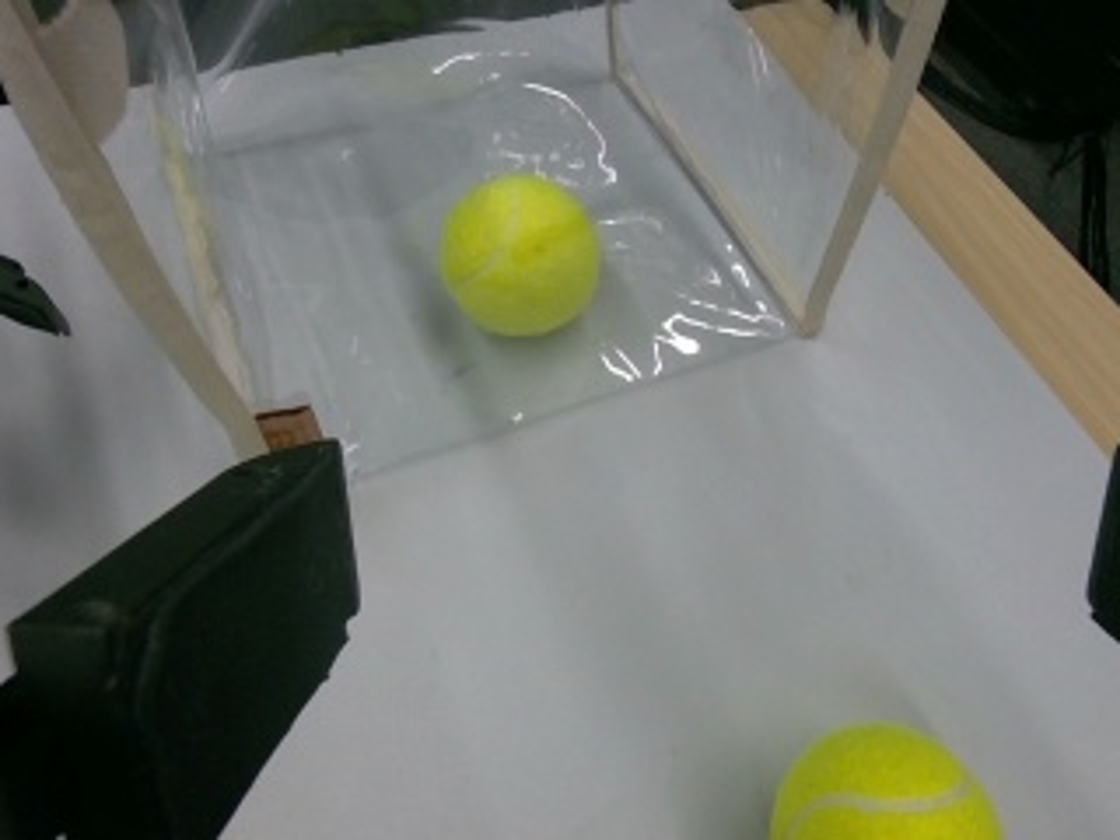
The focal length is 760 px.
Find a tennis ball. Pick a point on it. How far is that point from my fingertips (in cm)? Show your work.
Where the fingertips would meet: pixel (716, 463), depth ≈ 11.2 cm
Tennis ball: pixel (876, 785), depth ≈ 20.8 cm
Ahead = object depth - fingertip depth = 20.8 - 11.2 = 9.6 cm
Right of the fingertips ≈ 5.2 cm
Down from the fingertips ≈ 9.4 cm
Distance = sqrt(ahead^2 + right^2 + down^2) = sqrt(9.6^2 + 5.2^2 + 9.4^2) = 14.4 cm
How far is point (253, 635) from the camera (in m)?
0.067
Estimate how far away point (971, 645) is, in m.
0.292
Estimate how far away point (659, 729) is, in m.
0.264
